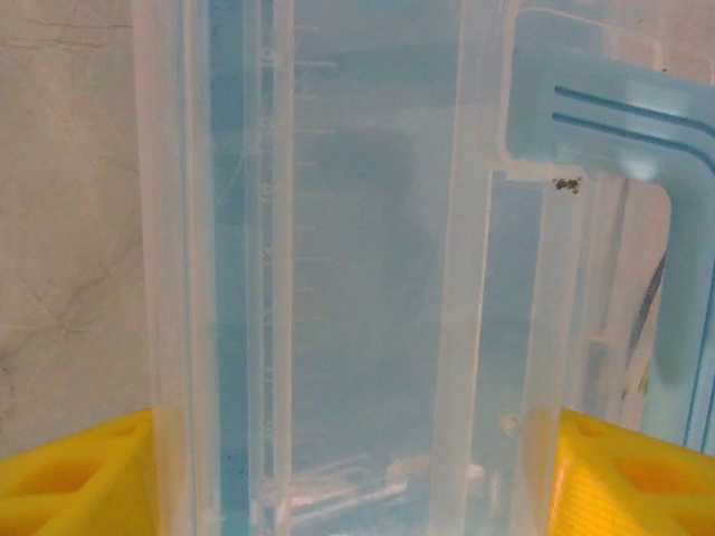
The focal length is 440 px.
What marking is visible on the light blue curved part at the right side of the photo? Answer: Two parallel darker blue lines run along it and follow its bend.
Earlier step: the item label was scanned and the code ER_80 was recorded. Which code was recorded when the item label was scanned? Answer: The code ER_80
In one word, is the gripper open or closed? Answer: Open
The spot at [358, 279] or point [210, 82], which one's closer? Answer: Point [210, 82]
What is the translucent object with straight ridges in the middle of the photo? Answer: It appears to be a clear plastic container or case.
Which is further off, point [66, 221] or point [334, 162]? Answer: Point [334, 162]
